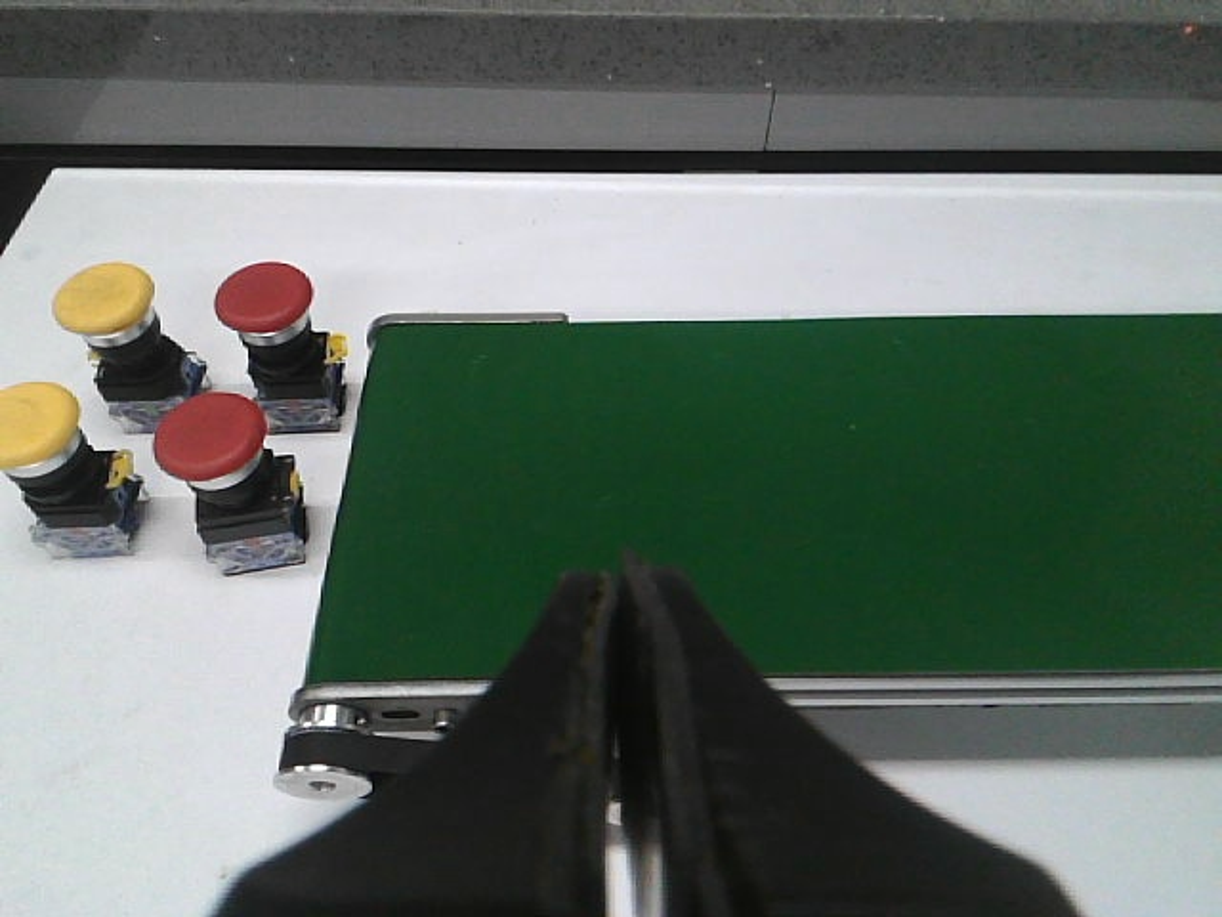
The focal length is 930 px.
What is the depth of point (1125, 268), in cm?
49.0
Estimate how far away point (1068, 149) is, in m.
0.540
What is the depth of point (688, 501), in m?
0.321
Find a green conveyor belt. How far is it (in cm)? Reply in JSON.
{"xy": [888, 495], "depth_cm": 32.2}
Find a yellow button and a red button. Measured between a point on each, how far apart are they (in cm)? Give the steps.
Yellow button: at (107, 297), depth ≈ 37.2 cm
Red button: at (264, 297), depth ≈ 37.3 cm
Difference across the image ≈ 6.1 cm
Depth difference = 37.3 − 37.2 = 0.1 cm
Distance = √(difference across the image² + depth difference²) = √(6.1² + 0.1²) = 6.1 cm
